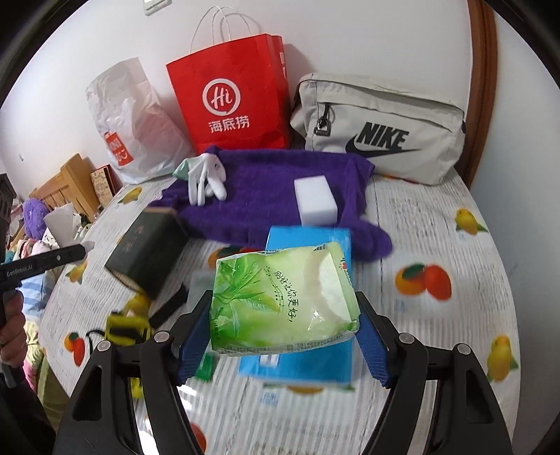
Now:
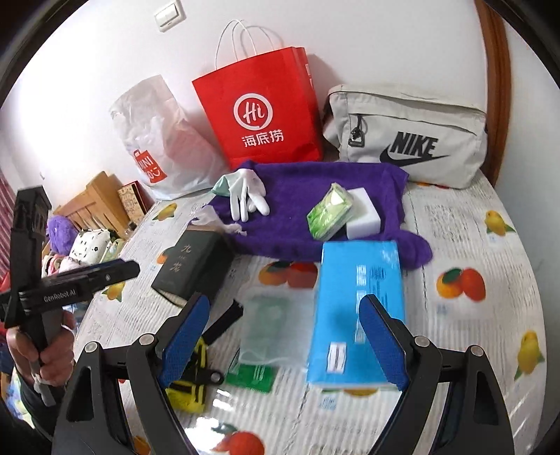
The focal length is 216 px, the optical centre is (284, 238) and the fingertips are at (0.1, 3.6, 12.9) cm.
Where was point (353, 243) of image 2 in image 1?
[302, 228]
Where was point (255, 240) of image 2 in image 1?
[209, 224]
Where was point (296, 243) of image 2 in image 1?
[249, 228]
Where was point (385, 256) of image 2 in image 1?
[334, 244]
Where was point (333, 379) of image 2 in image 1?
[276, 374]
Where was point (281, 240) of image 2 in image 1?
[235, 225]
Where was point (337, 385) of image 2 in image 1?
[280, 380]
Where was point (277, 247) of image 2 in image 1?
[229, 232]
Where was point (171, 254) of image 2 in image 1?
[126, 235]
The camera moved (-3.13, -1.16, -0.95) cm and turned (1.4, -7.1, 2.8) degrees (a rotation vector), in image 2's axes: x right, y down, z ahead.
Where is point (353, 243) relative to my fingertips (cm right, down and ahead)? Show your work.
Same point in image 1: (302, 228)
Lens distortion: too large to triangulate
Depth ~ 23.1 cm
Right of the camera ~ 7.7 cm
Down from the camera ~ 0.5 cm
From the fingertips = (right, down, depth) - fingertips = (7.7, 0.5, 23.1) - (0.1, 3.6, 12.9) = (7.6, -3.1, 10.2) cm
Between the fingers? no
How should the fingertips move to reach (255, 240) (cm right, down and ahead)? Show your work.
Same point in image 1: (209, 224)
Lens distortion: too large to triangulate
Depth ~ 30.7 cm
Right of the camera = (x - centre x) * depth / focal length = (255 - 284) * 30.7 / 216 = -4.1 cm
Down from the camera = (y - centre y) * depth / focal length = (240 - 238) * 30.7 / 216 = 0.3 cm
From the fingertips = (right, down, depth) - fingertips = (-4.1, 0.3, 30.7) - (0.1, 3.6, 12.9) = (-4.2, -3.3, 17.8) cm
Between the fingers? no
